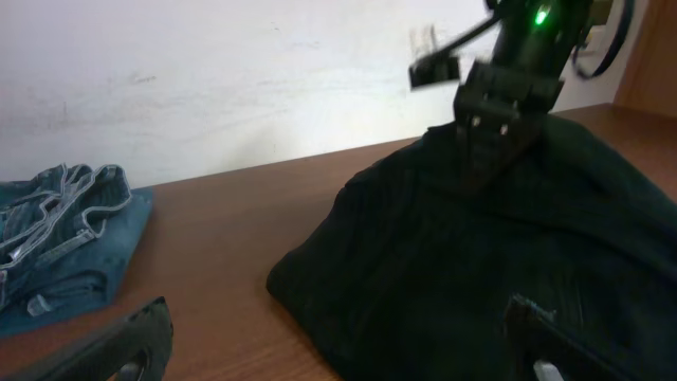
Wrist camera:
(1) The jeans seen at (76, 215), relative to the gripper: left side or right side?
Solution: The side of the gripper that the jeans seen at (76, 215) is on is the left.
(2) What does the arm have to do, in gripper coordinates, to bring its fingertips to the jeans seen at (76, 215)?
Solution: In the end effector's own frame, reaching the jeans seen at (76, 215) takes a move of 26.9 centimetres to the left, 10.3 centimetres down and 23.0 centimetres forward.
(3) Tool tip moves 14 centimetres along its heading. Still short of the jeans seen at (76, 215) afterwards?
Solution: Yes
